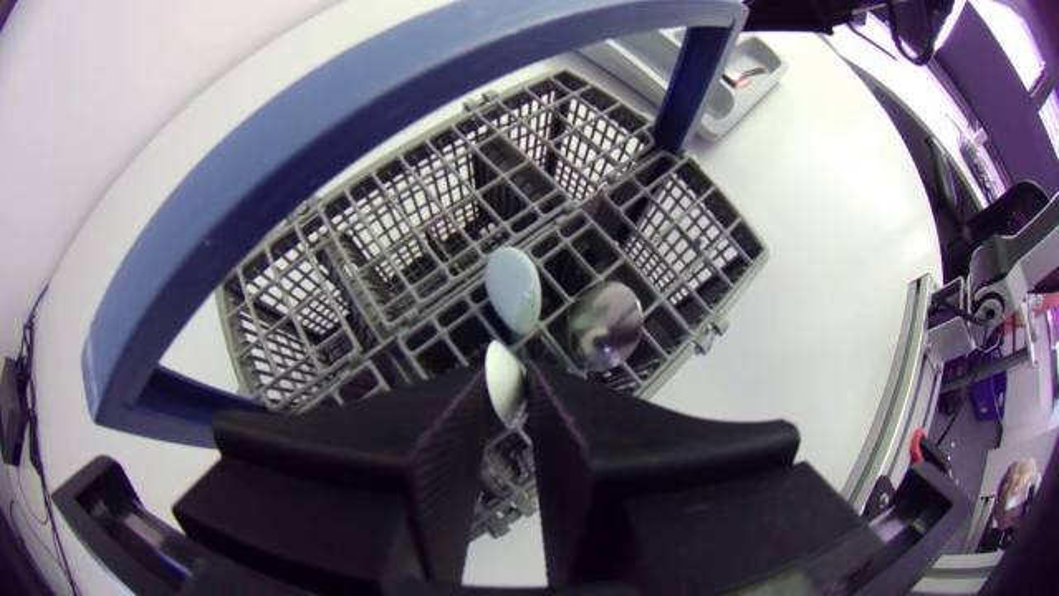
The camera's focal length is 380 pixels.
Give me the range from the camera to the blue handle.
1. 4 centimeters 2. 2 centimeters
1. 4 centimeters
Would a 5 centimeters slot accommodate the dark metal spoon widthwise?
1. No 2. Yes
2. Yes
